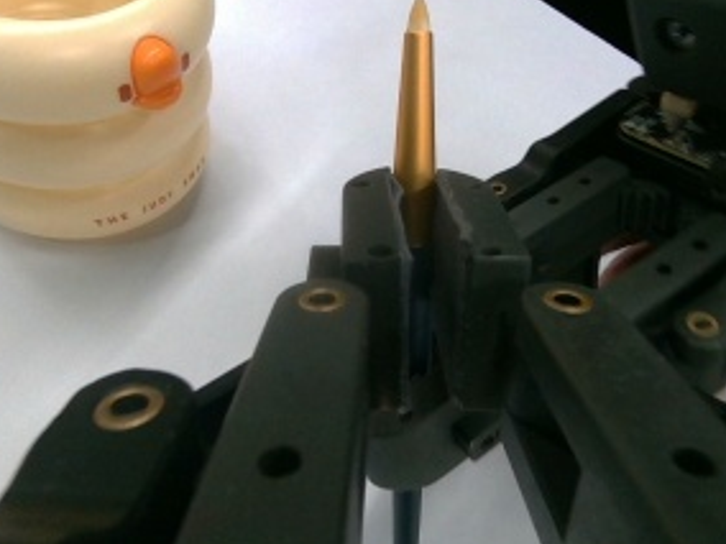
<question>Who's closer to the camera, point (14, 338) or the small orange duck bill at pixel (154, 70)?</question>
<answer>For point (14, 338) versus the small orange duck bill at pixel (154, 70), closer to the camera is the small orange duck bill at pixel (154, 70).</answer>
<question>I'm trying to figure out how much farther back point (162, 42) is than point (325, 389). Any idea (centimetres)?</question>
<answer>Taking point (325, 389) as the reference, point (162, 42) is farther away by 10.3 cm.</answer>
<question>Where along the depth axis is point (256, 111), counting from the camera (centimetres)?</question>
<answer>The distance from the camera to point (256, 111) comes out to 28.3 cm.</answer>
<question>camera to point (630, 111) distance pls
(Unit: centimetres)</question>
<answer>Point (630, 111) is at a depth of 14.9 cm.</answer>
